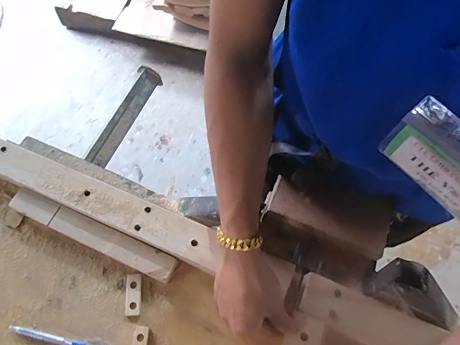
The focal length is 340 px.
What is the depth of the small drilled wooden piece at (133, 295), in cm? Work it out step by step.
Endpoints: (133, 273), (132, 316)
Real size ≈ 5.6 cm
Size in pixels = √((133 - 132)² + (316 - 273)²) = 43 px
Distance from the camera = focal length · real size / size in pixels = 340 · 5.6 / 43 = 44.3 cm
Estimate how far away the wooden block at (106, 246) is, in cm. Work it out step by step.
Endpoints: (55, 216), (172, 272)
Real size ≈ 17.7 cm
Size in pixels = √((172 - 55)² + (272 - 216)²) = 130 px
Distance from the camera = focal length · real size / size in pixels = 340 · 17.7 / 130 = 46.3 cm
